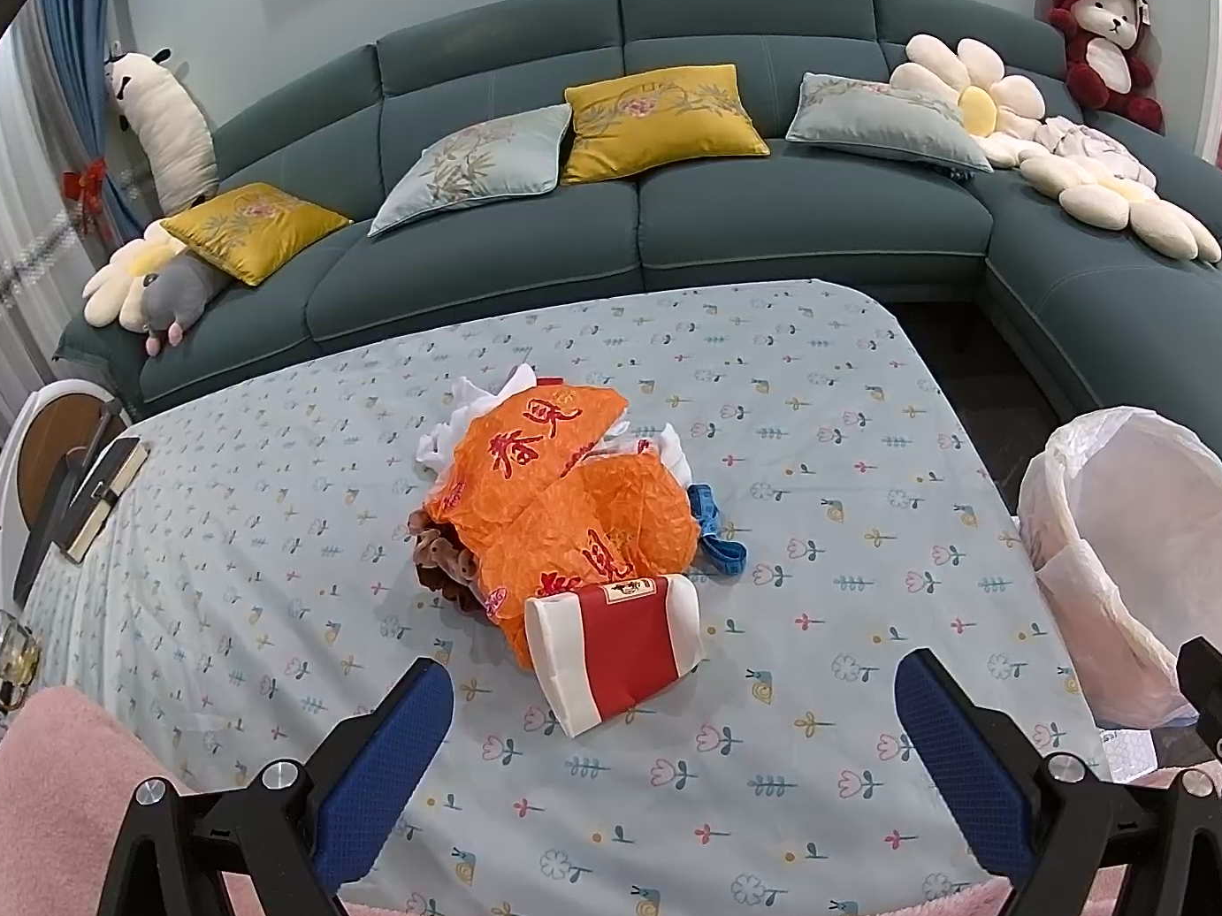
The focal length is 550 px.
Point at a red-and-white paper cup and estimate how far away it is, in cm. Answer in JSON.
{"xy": [606, 647], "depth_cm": 25.9}
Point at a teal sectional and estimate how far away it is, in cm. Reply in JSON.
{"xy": [1111, 324], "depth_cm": 57.8}
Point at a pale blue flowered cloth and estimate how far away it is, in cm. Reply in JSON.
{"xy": [248, 603], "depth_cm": 34.7}
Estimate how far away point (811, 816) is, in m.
0.23
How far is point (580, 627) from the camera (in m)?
0.25
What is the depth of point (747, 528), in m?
0.36
